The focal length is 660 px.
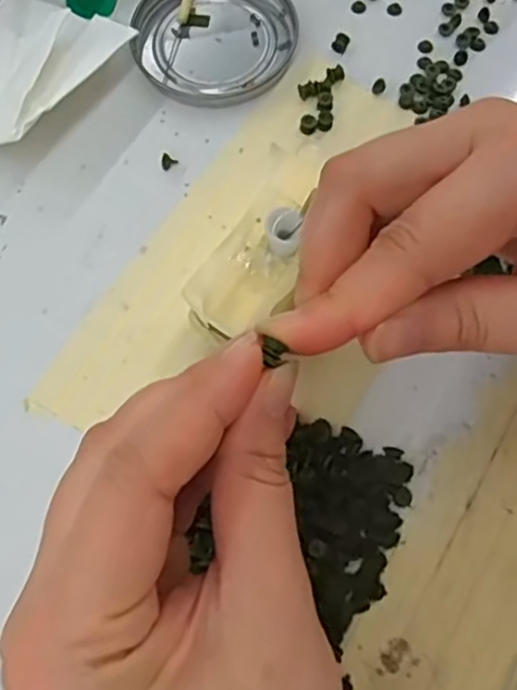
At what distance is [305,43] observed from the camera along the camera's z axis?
0.997 ft

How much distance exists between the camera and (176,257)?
276 mm

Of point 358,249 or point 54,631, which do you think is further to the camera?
point 358,249

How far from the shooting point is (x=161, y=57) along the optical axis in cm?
30.3

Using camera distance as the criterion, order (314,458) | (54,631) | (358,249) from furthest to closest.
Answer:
(314,458) > (358,249) > (54,631)

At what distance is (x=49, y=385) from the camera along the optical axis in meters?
0.263

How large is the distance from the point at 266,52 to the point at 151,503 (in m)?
0.236

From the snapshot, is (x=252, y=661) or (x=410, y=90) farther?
(x=410, y=90)

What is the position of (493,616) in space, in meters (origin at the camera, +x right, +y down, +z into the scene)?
(0.080, 0.091, 0.242)

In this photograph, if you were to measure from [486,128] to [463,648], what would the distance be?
6.83 inches

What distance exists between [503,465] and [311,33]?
212 mm

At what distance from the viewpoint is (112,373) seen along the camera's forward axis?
26.3 centimetres

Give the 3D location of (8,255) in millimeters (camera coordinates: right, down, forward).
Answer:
(-107, -39, 278)

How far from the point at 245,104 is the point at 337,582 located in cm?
20.2

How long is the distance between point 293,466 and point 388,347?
0.292ft

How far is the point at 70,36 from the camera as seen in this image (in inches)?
11.59

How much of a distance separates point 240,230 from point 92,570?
0.461 feet

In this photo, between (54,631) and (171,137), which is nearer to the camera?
(54,631)

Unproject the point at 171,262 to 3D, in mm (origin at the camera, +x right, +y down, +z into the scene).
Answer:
(-37, -36, 276)

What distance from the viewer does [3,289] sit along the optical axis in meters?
0.274

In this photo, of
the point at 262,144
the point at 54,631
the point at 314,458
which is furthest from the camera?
the point at 262,144

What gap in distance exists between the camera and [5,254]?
0.278m

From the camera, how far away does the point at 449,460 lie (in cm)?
25.6
